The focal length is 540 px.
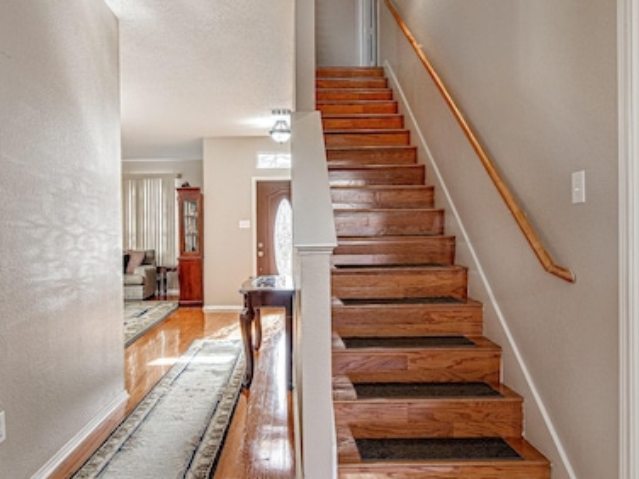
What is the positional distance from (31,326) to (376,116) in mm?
3104

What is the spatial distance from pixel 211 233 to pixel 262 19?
4604mm

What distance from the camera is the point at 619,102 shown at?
5.56ft

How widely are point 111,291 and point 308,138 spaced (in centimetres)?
173

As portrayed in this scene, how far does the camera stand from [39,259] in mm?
2296

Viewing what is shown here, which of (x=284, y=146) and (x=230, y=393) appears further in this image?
(x=284, y=146)

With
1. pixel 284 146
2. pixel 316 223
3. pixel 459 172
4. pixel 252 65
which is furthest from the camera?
pixel 284 146

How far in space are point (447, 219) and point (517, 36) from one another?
1.24 meters

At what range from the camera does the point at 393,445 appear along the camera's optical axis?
223 cm

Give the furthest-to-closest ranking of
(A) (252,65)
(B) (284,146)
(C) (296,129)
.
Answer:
(B) (284,146)
(A) (252,65)
(C) (296,129)

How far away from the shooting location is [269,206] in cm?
796

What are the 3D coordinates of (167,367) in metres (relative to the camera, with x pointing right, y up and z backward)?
(-1.28, -1.07, -4.38)

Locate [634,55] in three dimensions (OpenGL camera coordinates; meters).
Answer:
(0.92, 0.54, -1.65)

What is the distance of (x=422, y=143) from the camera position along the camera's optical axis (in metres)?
3.91

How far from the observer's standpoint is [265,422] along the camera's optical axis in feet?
10.2

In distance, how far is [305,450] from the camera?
2.01 m

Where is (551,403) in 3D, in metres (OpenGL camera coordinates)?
(0.89, -0.64, -2.14)

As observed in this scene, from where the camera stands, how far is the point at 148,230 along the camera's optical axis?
31.6 feet

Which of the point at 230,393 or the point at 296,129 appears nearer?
the point at 296,129

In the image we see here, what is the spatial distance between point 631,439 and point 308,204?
4.28ft

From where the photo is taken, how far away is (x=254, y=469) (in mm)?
2455

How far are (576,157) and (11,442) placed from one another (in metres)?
2.39

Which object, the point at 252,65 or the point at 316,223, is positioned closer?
the point at 316,223
